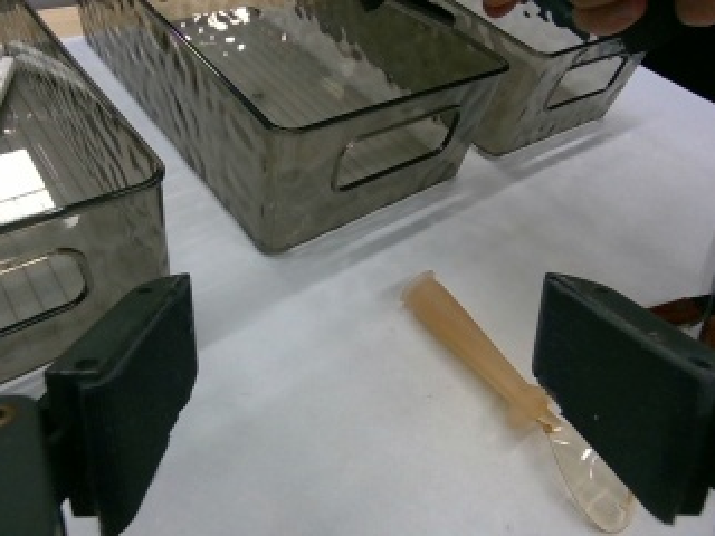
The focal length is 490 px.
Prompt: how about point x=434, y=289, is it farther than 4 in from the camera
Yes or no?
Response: yes

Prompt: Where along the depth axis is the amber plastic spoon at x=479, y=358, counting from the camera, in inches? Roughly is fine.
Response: 9 in

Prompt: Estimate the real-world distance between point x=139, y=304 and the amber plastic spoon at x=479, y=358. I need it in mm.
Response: 167 mm

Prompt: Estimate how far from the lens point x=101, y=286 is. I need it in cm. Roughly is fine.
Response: 17 cm

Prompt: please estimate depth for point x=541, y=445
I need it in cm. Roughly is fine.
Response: 21 cm

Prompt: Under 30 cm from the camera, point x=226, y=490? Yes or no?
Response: yes

